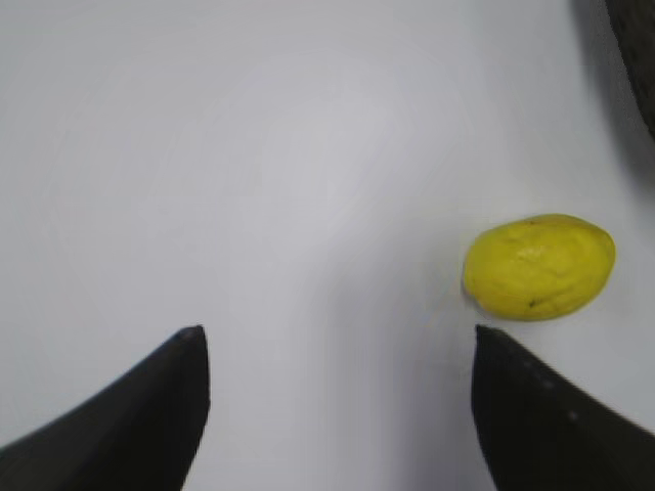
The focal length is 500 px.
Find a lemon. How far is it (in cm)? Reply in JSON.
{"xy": [539, 267], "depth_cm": 27.7}
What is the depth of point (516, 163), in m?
0.34
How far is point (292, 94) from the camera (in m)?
0.36
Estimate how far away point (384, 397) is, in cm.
34.5
